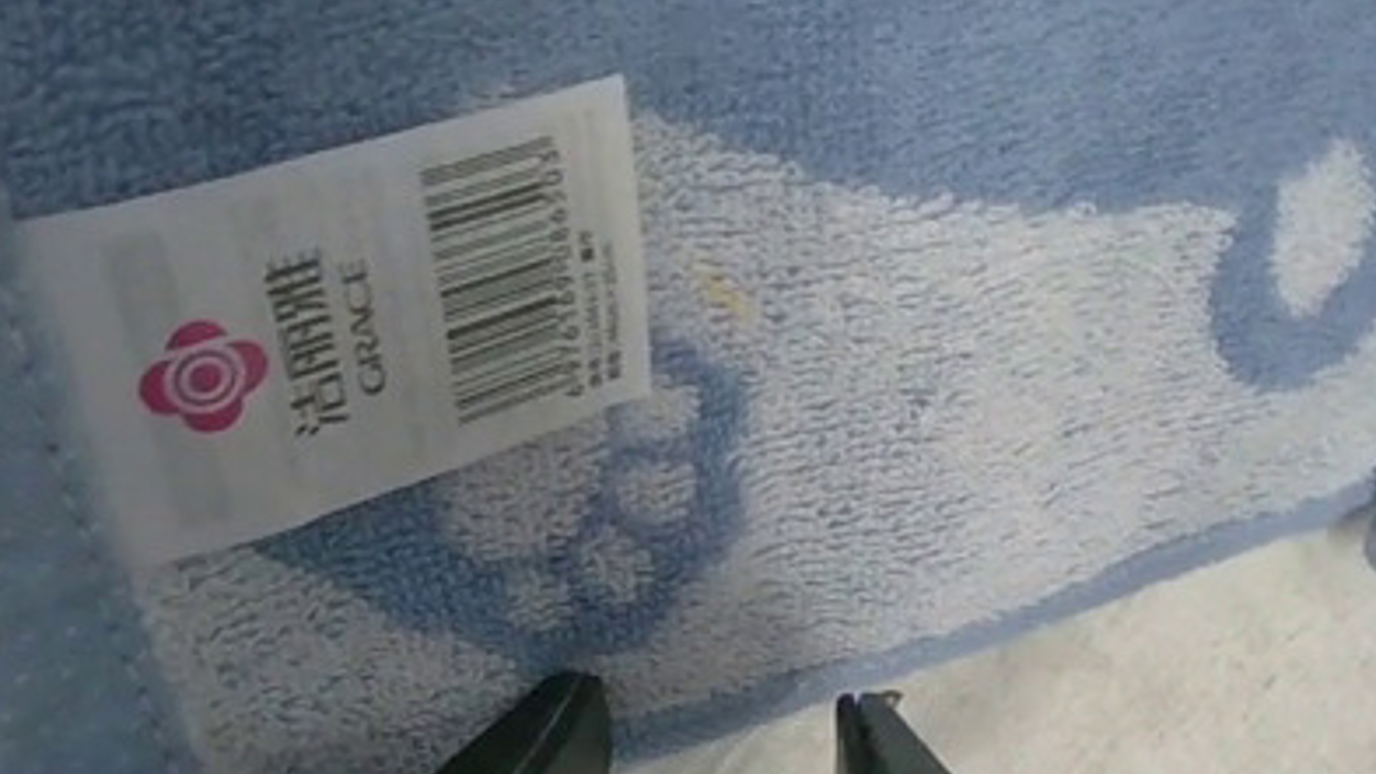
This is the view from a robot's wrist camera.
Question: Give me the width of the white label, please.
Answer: 3.1cm

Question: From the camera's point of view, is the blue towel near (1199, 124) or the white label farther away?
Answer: the blue towel

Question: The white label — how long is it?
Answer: 5.0cm

